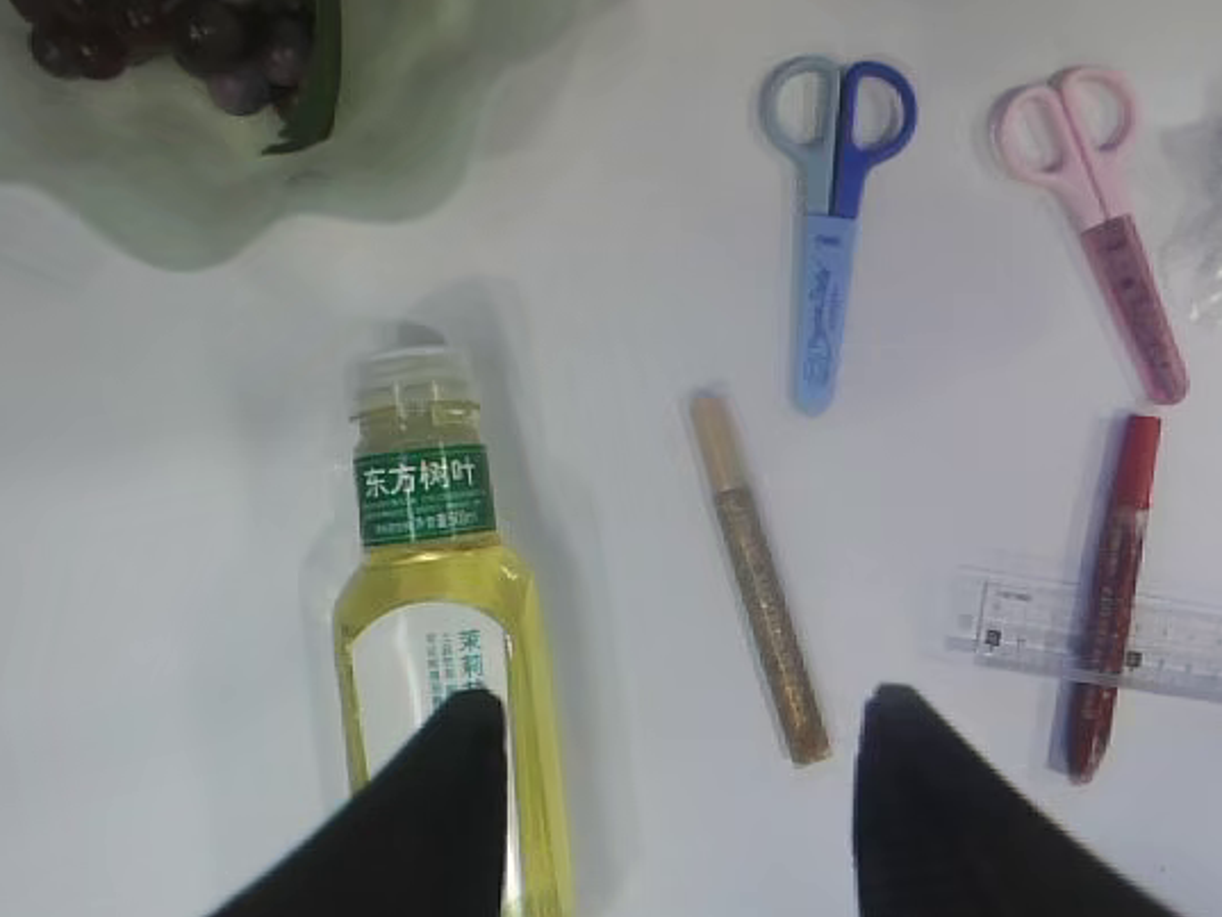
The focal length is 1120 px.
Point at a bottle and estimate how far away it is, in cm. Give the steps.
Location: (438, 615)
Opposite edges: (343, 704), (549, 681)
Span in pixels = sqrt((549 - 343)^2 + (704 - 681)^2) = 207 px
True span: about 6.0 cm
Distance = focal length * true span / span in pixels = 1120 * 6.0 / 207 = 32.5 cm
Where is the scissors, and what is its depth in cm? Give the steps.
Location: (831, 164)
Opposite edges: (838, 64), (838, 362)
Span in pixels = 362 - 64 = 298 px
True span: about 10.3 cm
Distance = focal length * true span / span in pixels = 1120 * 10.3 / 298 = 38.7 cm
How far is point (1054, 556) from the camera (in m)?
0.396
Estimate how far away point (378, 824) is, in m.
0.089
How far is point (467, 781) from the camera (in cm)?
9.9
